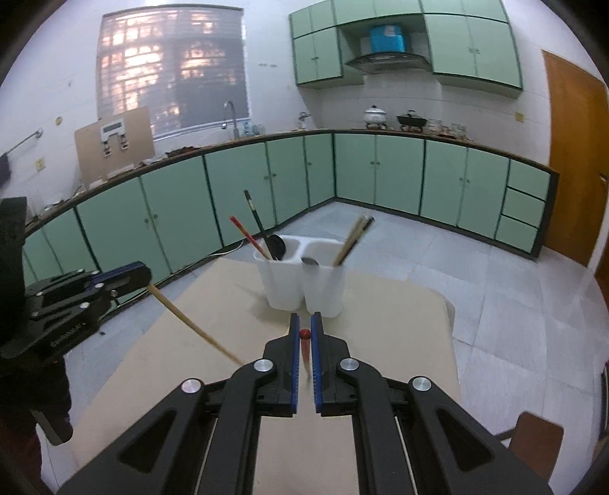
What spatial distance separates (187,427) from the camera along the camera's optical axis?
0.049 meters

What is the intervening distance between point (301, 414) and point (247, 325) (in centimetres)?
19.7

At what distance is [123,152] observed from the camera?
1.023m

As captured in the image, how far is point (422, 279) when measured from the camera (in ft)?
4.106

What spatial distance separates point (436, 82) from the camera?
1534mm

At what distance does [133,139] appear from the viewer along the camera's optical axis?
103.7 centimetres

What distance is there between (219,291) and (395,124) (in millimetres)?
2502

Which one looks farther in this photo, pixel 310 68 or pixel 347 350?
pixel 310 68

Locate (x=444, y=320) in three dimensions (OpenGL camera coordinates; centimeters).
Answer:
(26.0, -11.3, -36.8)

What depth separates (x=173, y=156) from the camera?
3.796 ft

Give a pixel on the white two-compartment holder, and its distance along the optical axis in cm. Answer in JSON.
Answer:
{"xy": [305, 286], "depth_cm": 38.4}

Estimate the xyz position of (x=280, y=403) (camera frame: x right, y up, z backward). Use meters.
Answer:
(-0.008, -0.047, -0.066)

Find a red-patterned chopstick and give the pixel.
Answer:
(305, 348)

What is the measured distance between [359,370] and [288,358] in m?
0.029

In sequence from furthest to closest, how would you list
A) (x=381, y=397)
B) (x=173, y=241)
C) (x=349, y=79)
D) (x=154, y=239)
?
(x=349, y=79) > (x=173, y=241) > (x=154, y=239) > (x=381, y=397)

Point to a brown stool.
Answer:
(537, 444)

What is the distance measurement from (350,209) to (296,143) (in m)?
0.846

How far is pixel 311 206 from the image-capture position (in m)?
2.203

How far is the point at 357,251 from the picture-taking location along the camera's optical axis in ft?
5.137
